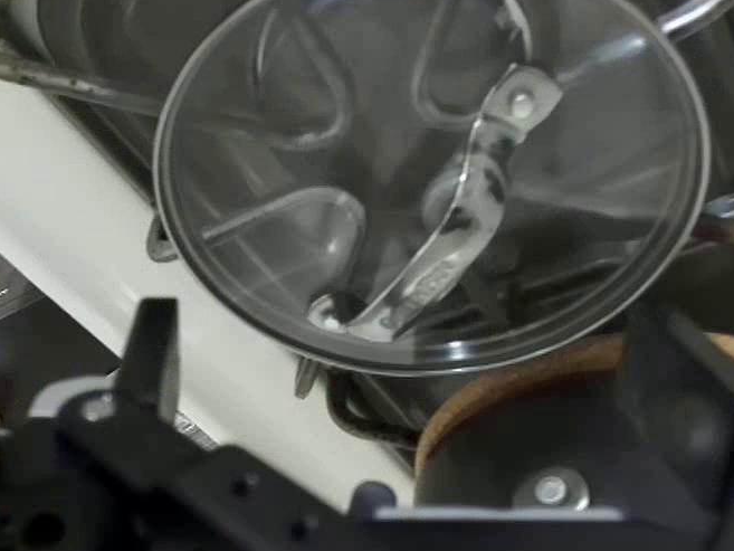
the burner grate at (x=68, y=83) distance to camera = 26.0 cm.
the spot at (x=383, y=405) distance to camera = 41.4 cm.
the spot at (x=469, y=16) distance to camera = 23.9 cm.
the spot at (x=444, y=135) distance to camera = 26.8 cm.
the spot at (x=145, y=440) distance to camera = 10.9 cm.
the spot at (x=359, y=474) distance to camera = 46.8 cm.
